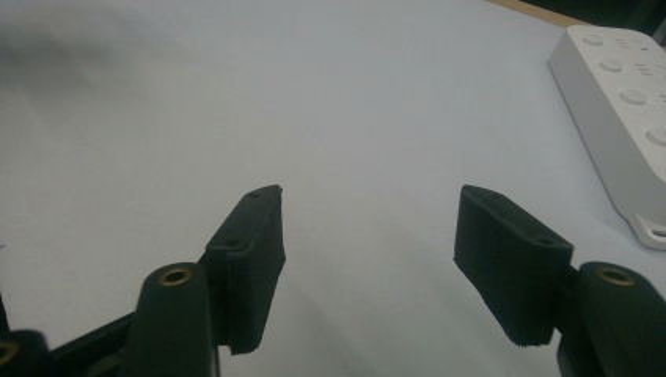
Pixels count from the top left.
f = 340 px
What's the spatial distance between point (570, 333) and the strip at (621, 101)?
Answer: about 226 millimetres
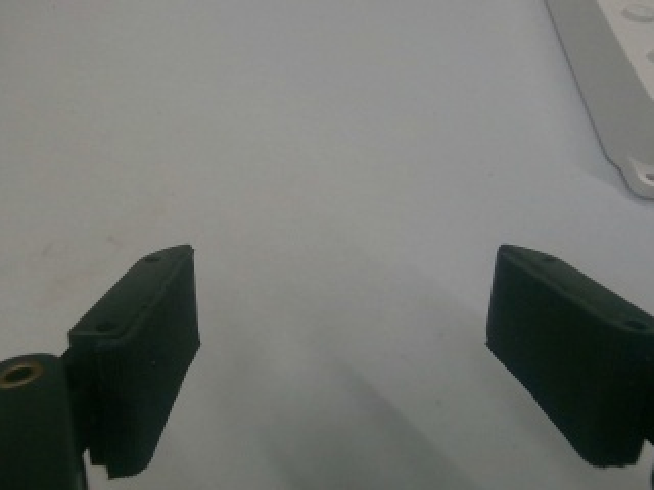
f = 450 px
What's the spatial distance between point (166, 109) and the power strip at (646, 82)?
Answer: about 208 millimetres
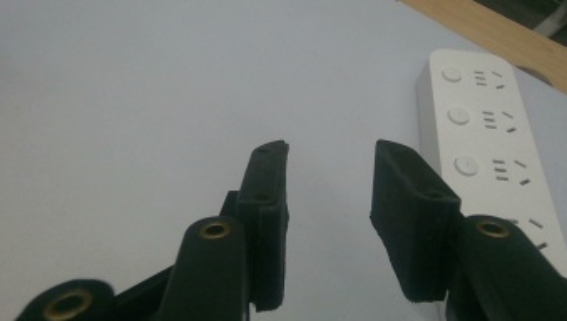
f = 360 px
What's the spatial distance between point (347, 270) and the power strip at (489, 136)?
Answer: about 132 millimetres
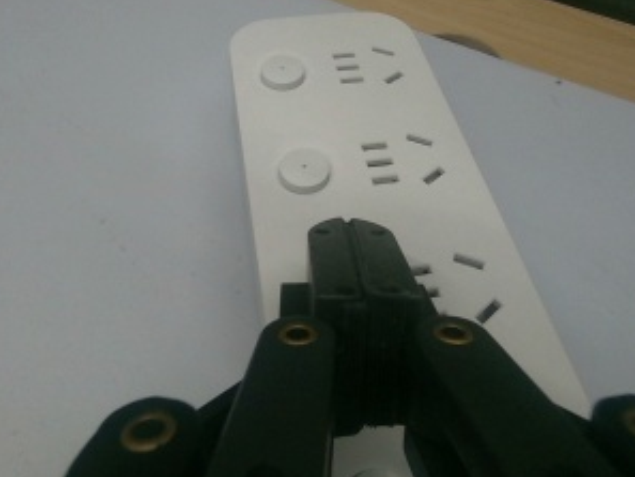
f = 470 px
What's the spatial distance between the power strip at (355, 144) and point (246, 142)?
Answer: about 32 millimetres
